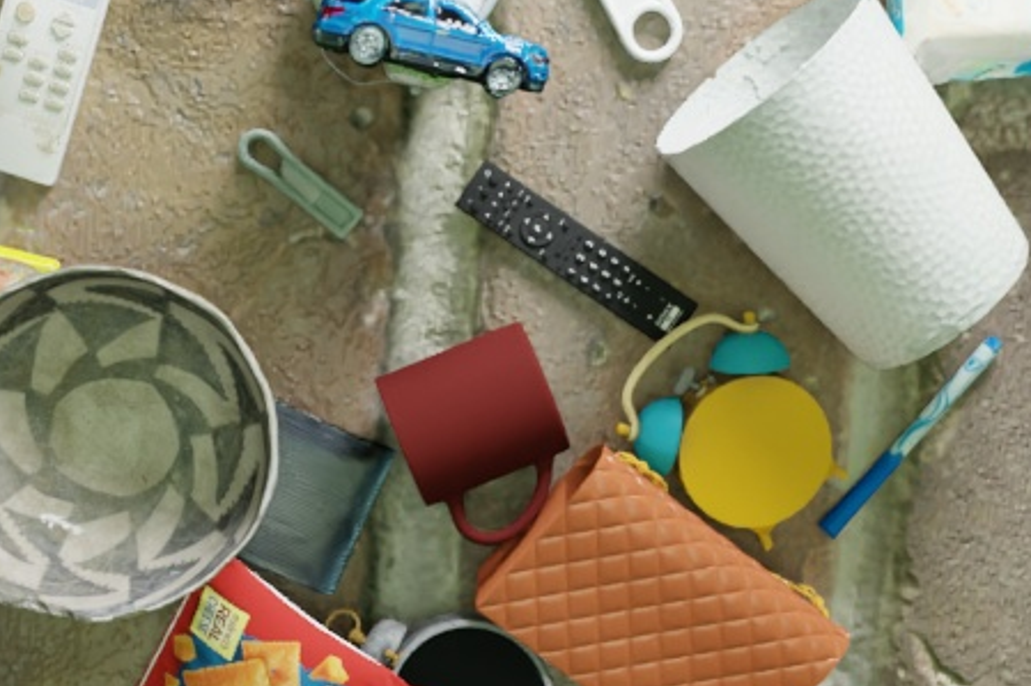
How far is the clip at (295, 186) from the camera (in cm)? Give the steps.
Edges: (241, 134), (353, 232)
True size parallel to the image plane ≈ 7.8 cm
Apparent size = √((353 − 241)² + (232 − 134)²) = 149 px
Focal length ≈ 2110 px
Distance = focal length × true size / apparent size = 2110 × 7.8 / 149 = 110.5 cm
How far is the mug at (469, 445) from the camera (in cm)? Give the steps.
Edges: (439, 351), (516, 539)
True size parallel to the image plane ≈ 10.6 cm
Apparent size = √((516 − 439)² + (539 − 351)²) = 203 px
Distance = focal length × true size / apparent size = 2110 × 10.6 / 203 = 110.2 cm
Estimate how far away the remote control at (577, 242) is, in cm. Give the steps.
Edges: (467, 182), (680, 324)
True size parallel to the image plane ≈ 13.7 cm
Apparent size = √((680 − 467)² + (324 − 182)²) = 256 px
Distance = focal length × true size / apparent size = 2110 × 13.7 / 256 = 112.9 cm
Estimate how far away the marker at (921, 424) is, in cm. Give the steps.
Edges: (1000, 338), (822, 534)
True size parallel to the image plane ≈ 14.6 cm
Apparent size = √((1000 − 822)² + (534 − 338)²) = 265 px
Distance = focal length × true size / apparent size = 2110 × 14.6 / 265 = 116.2 cm
